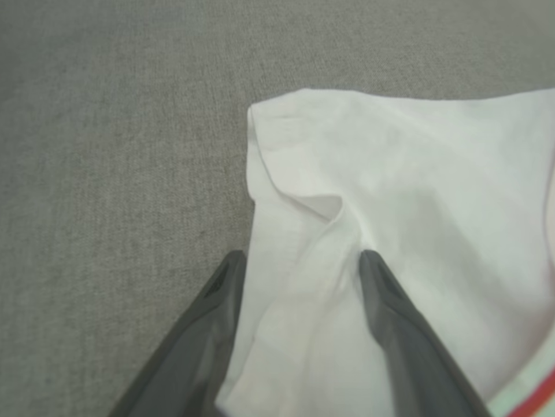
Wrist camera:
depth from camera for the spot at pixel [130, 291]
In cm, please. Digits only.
9.3
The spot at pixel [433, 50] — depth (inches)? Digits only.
6.6
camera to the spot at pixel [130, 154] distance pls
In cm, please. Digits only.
11.9
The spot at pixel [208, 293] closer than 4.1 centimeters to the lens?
no
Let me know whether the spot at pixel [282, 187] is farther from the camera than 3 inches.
yes
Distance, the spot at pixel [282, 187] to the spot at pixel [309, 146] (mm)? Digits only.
23
